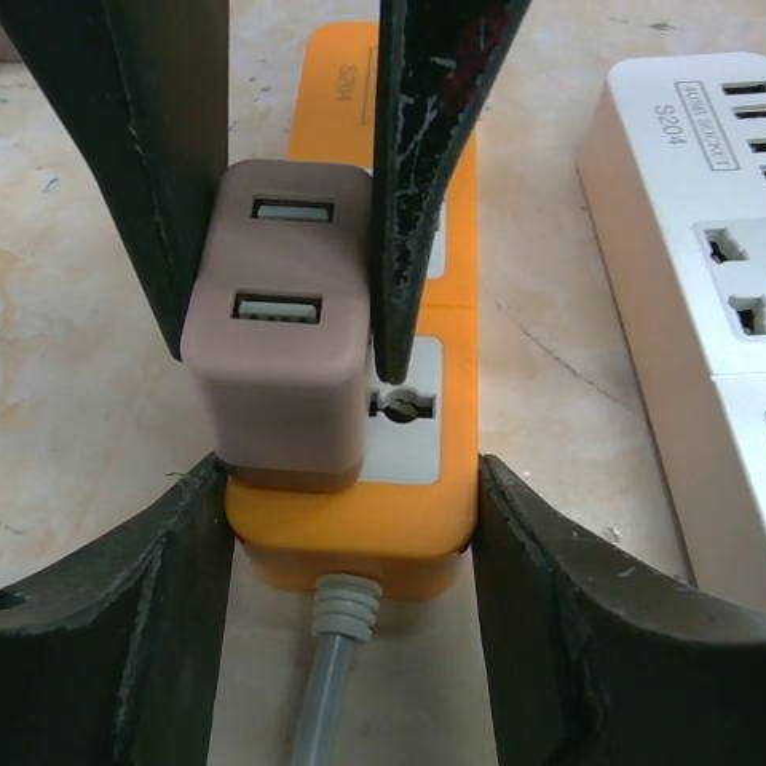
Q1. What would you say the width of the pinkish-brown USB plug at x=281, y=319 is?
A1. 2.5 cm

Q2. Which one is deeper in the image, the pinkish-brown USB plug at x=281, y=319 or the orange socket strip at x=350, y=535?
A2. The orange socket strip

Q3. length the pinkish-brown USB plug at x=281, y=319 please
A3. 5.5 cm

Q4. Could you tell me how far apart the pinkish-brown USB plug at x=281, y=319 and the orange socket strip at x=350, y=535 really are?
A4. 4.7 cm

